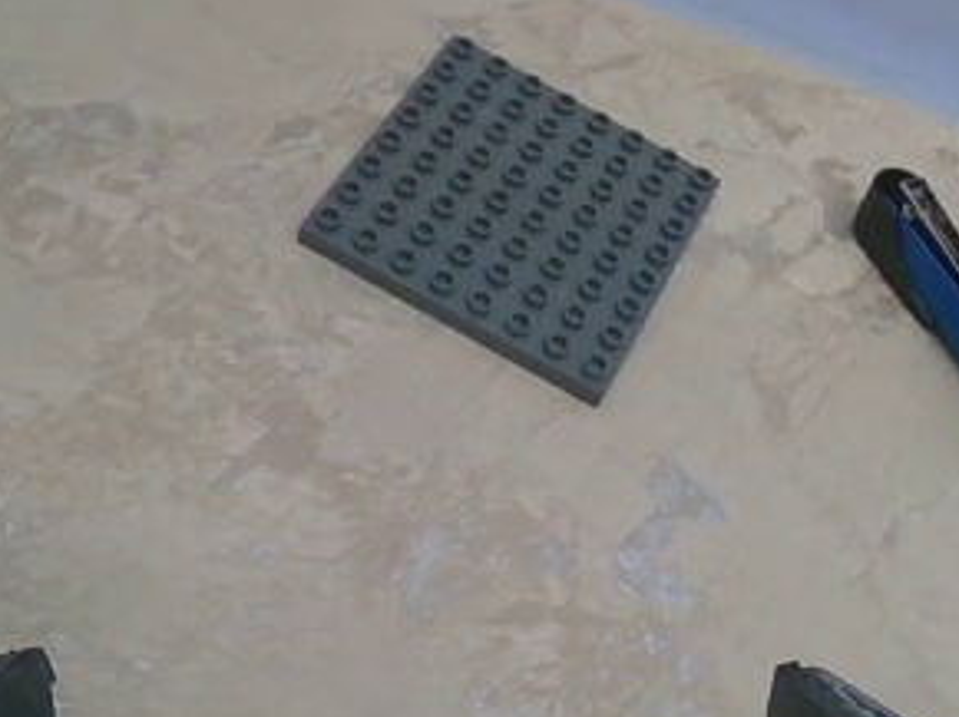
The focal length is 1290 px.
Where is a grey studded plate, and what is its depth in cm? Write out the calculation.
Position in the image: (500, 203)
Opposite edges: (374, 136), (661, 294)
Apparent size = sqrt((661 - 374)^2 + (294 - 136)^2) = 328 px
Physical size ≈ 12.6 cm
Depth = focal length * physical size / apparent size = 1290 * 12.6 / 328 = 49.6 cm
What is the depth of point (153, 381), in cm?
43.7
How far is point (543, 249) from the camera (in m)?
0.494
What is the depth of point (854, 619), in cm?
45.7
